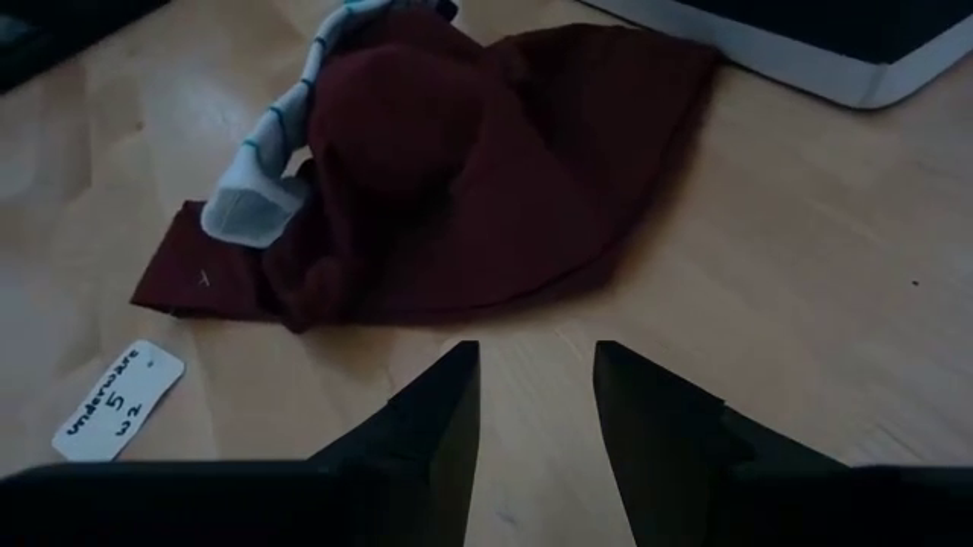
What three-part shift, in the hand's frame, reaches the maroon garment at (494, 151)?

1.0 cm left, 3.5 cm up, 8.5 cm forward

left/right + up/down from the gripper's centerline to the white teal-lined cloth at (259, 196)

9.7 cm left, 1.9 cm up

Is the white teal-lined cloth beyond where the jaws end up after a 10 cm advance along their pointing direction?

No

